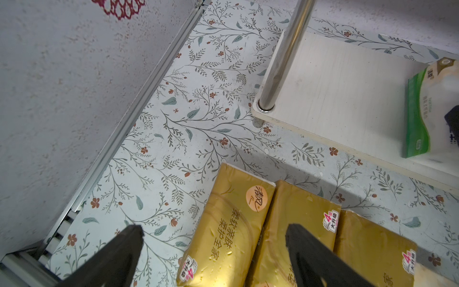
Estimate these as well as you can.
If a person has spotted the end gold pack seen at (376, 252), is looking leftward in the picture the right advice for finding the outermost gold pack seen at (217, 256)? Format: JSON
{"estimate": "yes"}

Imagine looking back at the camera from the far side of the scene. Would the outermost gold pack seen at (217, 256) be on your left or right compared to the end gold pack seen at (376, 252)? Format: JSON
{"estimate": "right"}

